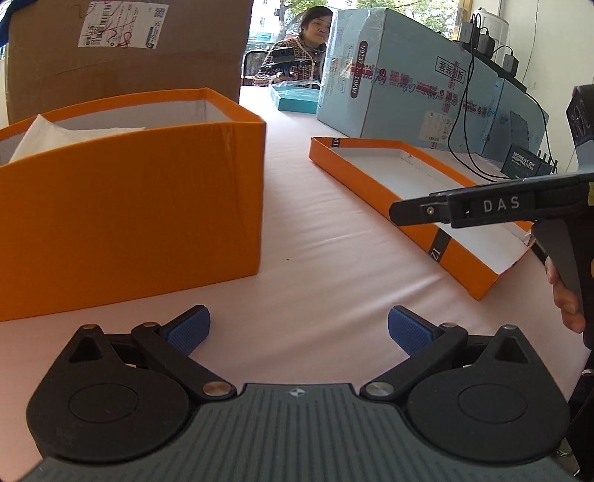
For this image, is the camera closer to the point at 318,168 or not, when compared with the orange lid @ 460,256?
no
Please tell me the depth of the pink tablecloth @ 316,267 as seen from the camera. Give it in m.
Maybe 0.216 m.
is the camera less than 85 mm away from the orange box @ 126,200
no
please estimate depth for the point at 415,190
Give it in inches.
Somewhere near 14.7 in.
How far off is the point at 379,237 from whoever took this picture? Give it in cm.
Looks like 26.1 cm.
